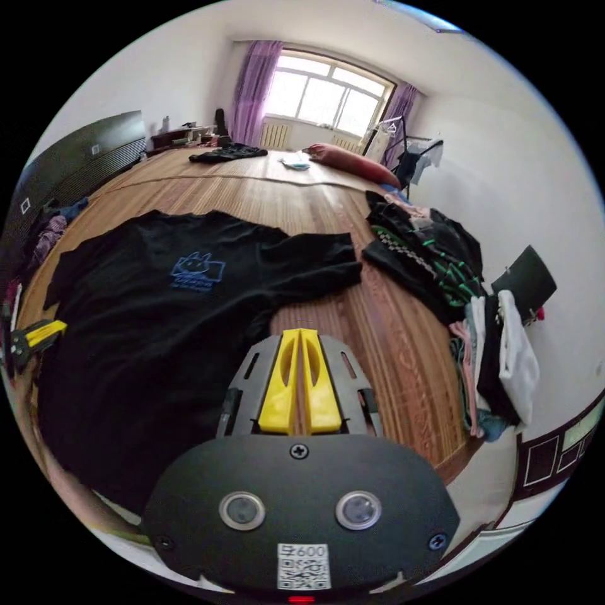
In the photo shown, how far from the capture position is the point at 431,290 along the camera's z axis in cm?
48.1

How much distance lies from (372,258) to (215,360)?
0.475m

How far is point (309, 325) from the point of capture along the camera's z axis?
376 mm

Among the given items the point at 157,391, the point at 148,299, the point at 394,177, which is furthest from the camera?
the point at 394,177

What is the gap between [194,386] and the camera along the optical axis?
10.13 inches

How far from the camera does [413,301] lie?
1.481ft

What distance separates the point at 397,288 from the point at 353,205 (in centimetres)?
49.9

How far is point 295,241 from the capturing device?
1.638 ft

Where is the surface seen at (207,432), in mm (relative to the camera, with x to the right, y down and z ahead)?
(-150, 192, 218)

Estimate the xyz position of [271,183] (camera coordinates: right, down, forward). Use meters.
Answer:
(-0.156, -0.635, 0.759)

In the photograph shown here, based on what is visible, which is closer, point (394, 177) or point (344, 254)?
point (344, 254)

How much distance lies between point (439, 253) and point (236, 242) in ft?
2.234

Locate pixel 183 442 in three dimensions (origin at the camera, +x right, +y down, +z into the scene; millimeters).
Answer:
(-194, 215, 203)

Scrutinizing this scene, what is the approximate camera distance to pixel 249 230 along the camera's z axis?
0.500 metres

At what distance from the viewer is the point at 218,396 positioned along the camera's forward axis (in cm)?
25.6

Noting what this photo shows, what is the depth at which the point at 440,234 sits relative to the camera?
0.563 meters

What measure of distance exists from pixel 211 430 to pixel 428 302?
611 mm

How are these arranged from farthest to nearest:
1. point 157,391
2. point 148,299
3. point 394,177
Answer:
point 394,177 > point 148,299 > point 157,391

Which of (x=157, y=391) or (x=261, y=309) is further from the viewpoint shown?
(x=261, y=309)

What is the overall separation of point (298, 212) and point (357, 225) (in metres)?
0.230

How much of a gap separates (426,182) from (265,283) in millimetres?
4391

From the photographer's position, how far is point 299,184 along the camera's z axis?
2.629 feet

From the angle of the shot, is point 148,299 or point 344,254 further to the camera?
point 344,254
